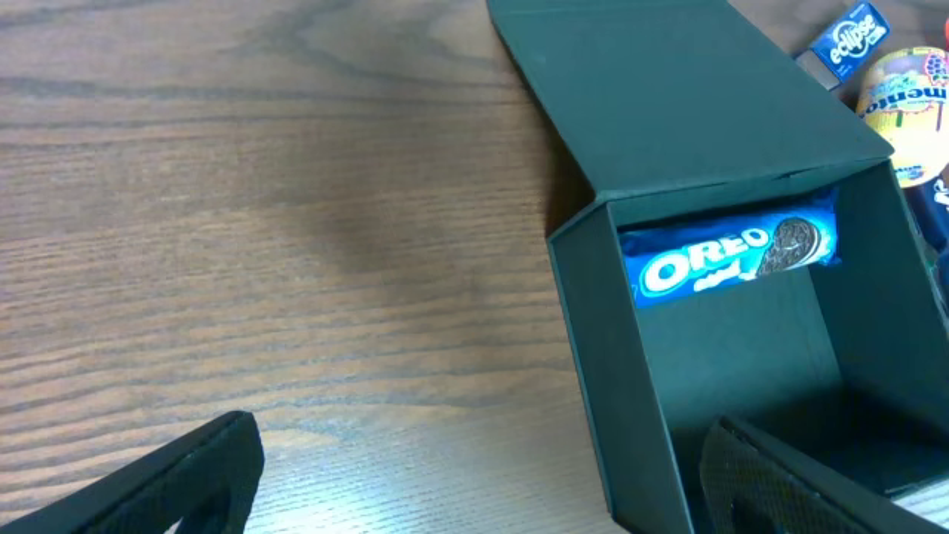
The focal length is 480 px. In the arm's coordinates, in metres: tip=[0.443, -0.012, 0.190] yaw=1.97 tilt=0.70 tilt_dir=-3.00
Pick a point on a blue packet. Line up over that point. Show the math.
Blue packet: pixel (690, 258)
Where the gripper would land: (406, 394)
Offset right in the picture ≈ 0.162 m
Offset up in the picture ≈ 0.080 m
Picture right, in the arm's axes = (cos(yaw), sin(yaw)) = (cos(1.97), sin(1.97)) = (-0.389, 0.921)
Picture up, in the arm's axes = (-sin(yaw), cos(yaw)) = (-0.921, -0.389)
Move = offset right × picture right + offset up × picture up = 0.162 × (-0.389, 0.921) + 0.080 × (-0.921, -0.389) = (-0.137, 0.118) m
Goal = tip + move = (0.443, -0.012) + (-0.137, 0.118) = (0.306, 0.106) m
Length of the move = √((-0.137)² + 0.118²) = 0.181 m
Lined up already (within 0.02 m)? 0.181 ≥ 0.02, so no
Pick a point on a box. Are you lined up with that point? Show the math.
Box: pixel (700, 126)
Where the gripper would land: (406, 394)
Offset right in the picture ≈ 0.165 m
Offset up in the picture ≈ 0.159 m
Picture right, in the arm's axes = (cos(yaw), sin(yaw)) = (cos(1.97), sin(1.97)) = (-0.389, 0.921)
Picture up, in the arm's axes = (-sin(yaw), cos(yaw)) = (-0.921, -0.389)
Move = offset right × picture right + offset up × picture up = 0.165 × (-0.389, 0.921) + 0.159 × (-0.921, -0.389) = (-0.211, 0.090) m
Goal = tip + move = (0.443, -0.012) + (-0.211, 0.090) = (0.232, 0.078) m
Length of the move = √((-0.211)² + 0.090²) = 0.229 m
Lined up (within 0.02 m)? 0.229 ≥ 0.02, so no
